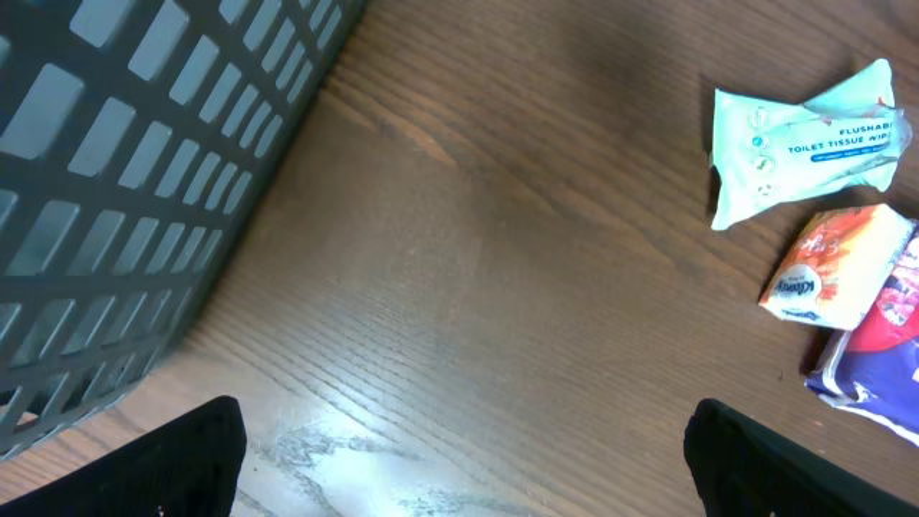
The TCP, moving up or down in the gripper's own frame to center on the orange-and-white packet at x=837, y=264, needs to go 5cm down.
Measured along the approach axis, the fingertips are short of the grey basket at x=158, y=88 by 10cm.
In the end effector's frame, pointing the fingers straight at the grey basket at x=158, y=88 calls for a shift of 11cm left and 5cm up.
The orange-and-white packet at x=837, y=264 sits 28cm from the gripper's fingertips.
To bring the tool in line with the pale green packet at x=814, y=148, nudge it right.
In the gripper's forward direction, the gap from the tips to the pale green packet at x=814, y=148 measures 21cm.
